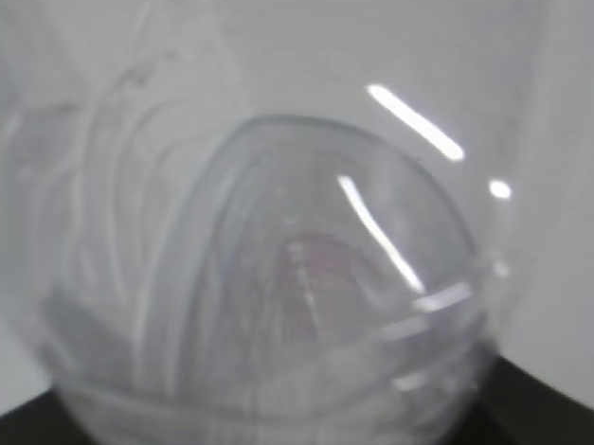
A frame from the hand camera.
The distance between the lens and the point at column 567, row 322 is 0.274 m.
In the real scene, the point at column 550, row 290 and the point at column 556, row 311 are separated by 0.012 m, point to point.
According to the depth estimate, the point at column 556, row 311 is 0.275 m from the camera.
